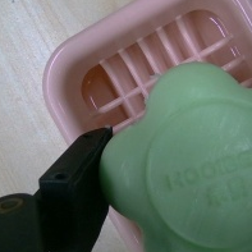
Input: Compared with the surface at (188, 7), is the green flower-shaped soap bar at pixel (211, 169) farther from the camera?
Output: no
Input: what's the real distance the green flower-shaped soap bar at pixel (211, 169) to the surface at (237, 13)
In millimeters, please.
Output: 57 mm
Input: depth from camera for the surface at (35, 45)
In millimeters, please.
Output: 140 mm
Input: In terms of depth, which comes first from the camera: the surface at (195, 236) or the surface at (88, 9)?
Output: the surface at (195, 236)
Input: What is the depth value of the surface at (59, 9) (millimeters)?
Output: 136 mm
Input: Give me the range from the camera to the surface at (237, 13). In millimeters, please.
Output: 89 mm
Input: How far is the surface at (113, 18) from me, looking through this camera (millimeters)?
Output: 97 mm
Input: What's the spatial distance between the surface at (188, 7) and the surface at (35, 45) (millimeters)?
Output: 79 mm
